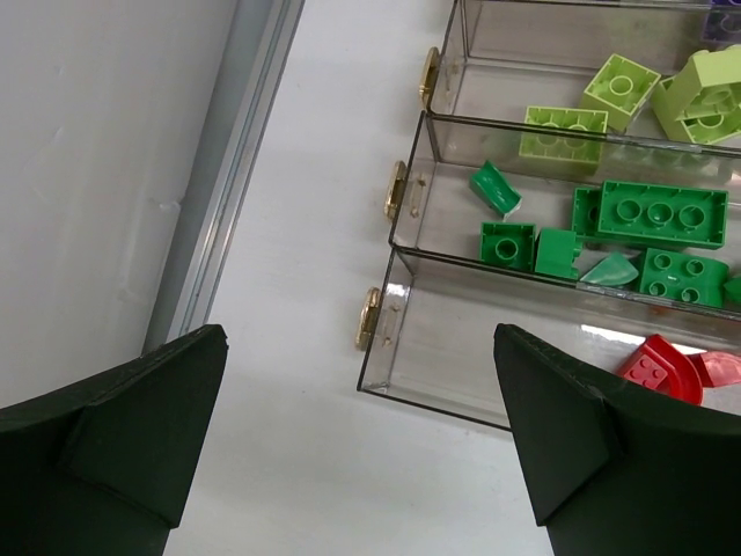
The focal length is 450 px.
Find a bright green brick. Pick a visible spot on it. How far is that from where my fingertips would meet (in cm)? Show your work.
Where the fingertips would meet: at (355, 333), depth ≈ 14.9 cm
Bright green brick: at (706, 89), depth ≈ 23.8 cm
Ahead = object depth - fingertip depth = 23.8 - 14.9 = 8.9 cm
Right of the fingertips ≈ 18.2 cm
Down from the fingertips ≈ -11.9 cm
Total distance = √(ahead² + right² + down²) = √(8.9² + 18.2² + (-11.9)²) = 23.5 cm
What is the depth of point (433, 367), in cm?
29.0
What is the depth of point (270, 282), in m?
0.327
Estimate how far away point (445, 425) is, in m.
0.282
